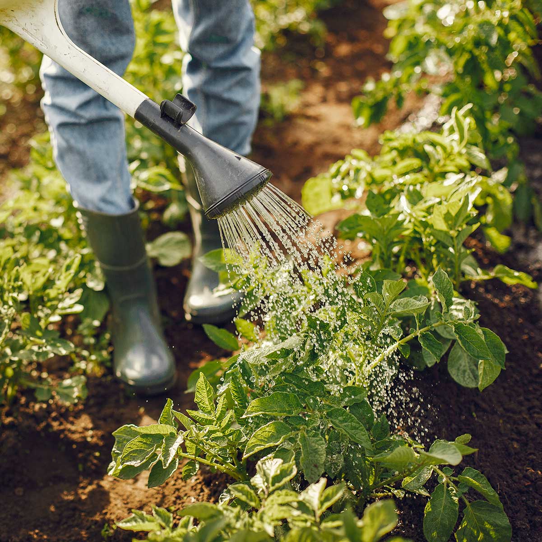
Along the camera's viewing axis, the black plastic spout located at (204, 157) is 1.24 metres out.
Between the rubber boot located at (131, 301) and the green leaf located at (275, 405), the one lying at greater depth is the rubber boot.
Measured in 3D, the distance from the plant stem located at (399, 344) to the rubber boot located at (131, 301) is 0.57 metres.
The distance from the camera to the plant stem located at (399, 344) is 1.29 metres.
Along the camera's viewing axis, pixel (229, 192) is 1.24 metres out.
